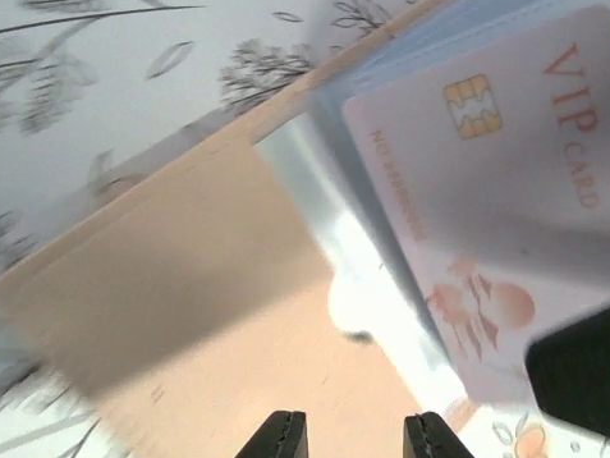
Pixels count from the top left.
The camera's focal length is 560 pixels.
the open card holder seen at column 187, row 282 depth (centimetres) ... 12.2
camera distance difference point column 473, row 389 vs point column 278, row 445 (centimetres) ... 6.3
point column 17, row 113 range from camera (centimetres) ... 10.8
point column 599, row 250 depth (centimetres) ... 10.0
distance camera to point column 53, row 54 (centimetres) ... 10.9
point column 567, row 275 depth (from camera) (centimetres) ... 10.7
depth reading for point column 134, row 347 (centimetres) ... 11.9
